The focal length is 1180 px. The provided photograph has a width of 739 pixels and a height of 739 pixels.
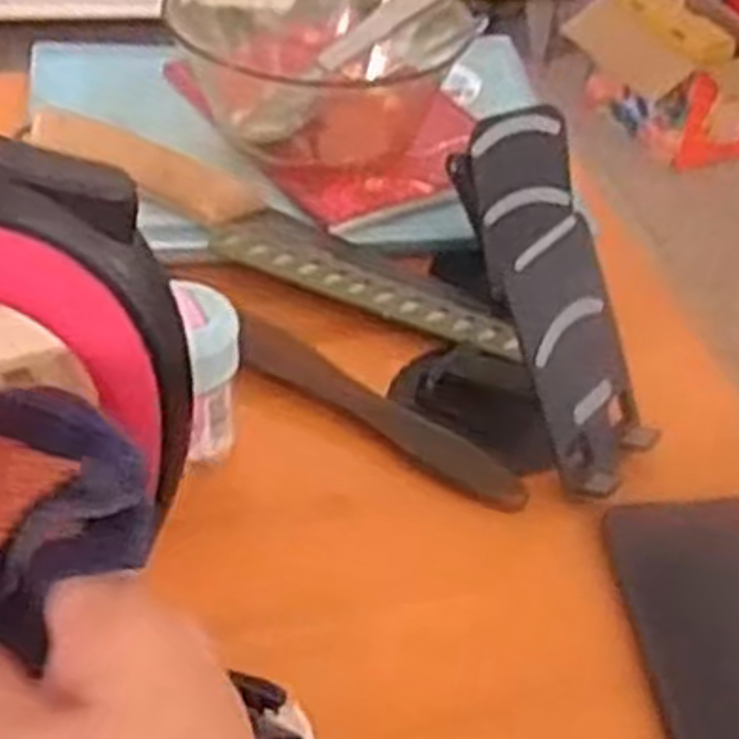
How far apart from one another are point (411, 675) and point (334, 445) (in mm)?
124

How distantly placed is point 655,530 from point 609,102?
1.379m

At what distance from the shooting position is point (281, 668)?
1.431 ft

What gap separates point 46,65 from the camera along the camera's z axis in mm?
757

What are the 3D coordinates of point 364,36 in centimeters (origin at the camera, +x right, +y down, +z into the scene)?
(-0.1, -18.5, 69.6)

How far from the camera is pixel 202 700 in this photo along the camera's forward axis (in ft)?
0.857

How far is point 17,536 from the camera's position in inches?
11.14

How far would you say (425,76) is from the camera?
2.270 feet

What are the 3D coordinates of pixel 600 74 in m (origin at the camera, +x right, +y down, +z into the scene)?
(0.414, -0.519, 2.158)

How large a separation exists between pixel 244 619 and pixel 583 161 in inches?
70.34

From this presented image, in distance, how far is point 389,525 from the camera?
0.494m

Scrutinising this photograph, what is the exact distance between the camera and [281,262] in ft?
2.008

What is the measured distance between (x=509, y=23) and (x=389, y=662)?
205.5 cm

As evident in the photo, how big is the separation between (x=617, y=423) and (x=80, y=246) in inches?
12.05

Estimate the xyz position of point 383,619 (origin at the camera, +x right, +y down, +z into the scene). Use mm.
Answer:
(6, 98, 456)

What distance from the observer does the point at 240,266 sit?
62.7cm

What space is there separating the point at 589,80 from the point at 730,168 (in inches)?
11.77

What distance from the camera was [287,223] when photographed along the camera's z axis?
62.3 centimetres
